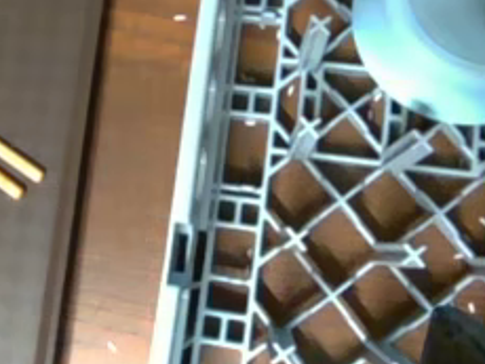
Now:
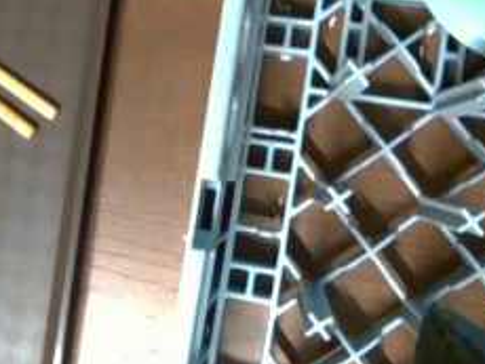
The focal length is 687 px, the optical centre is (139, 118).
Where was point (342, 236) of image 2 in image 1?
[306, 284]
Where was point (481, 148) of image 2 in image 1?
[426, 198]
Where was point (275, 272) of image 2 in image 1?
[245, 318]
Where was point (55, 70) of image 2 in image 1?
[42, 137]
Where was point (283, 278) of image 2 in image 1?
[253, 324]
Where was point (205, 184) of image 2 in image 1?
[178, 228]
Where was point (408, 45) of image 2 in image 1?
[356, 108]
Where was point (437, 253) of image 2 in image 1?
[393, 298]
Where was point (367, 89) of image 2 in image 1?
[321, 145]
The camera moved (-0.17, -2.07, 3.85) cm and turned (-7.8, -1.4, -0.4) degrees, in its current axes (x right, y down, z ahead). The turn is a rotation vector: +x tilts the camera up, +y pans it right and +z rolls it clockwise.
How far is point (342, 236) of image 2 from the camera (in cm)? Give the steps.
In image 1: (306, 284)
Lens distortion: small
Without the rotation = (306, 284) rotated by (7.8, 1.4, 0.4) degrees = (319, 189)
Shift in y = 189 - 236 = -47 px
Pixels from centre = 189 - 118 = 71 px
Depth = (focal length * move down - pixels from centre * move ahead) / shift = (687 * (-2.07) - 71 * 3.85) / (-47) = (-1422.09 - 273.35) / (-47) = -1695.44 / (-47) = 36.1 cm
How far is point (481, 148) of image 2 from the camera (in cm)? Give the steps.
In image 1: (426, 198)
Lens distortion: small
Without the rotation = (426, 198) rotated by (7.8, 1.4, 0.4) degrees = (444, 107)
Shift in y = 107 - 148 = -41 px
Pixels from centre = 107 - 118 = -11 px
Depth = (focal length * move down - pixels from centre * move ahead) / shift = (687 * (-2.07) - (-11) * 3.85) / (-41) = (-1422.09 - (-42.35)) / (-41) = -1379.74 / (-41) = 33.7 cm
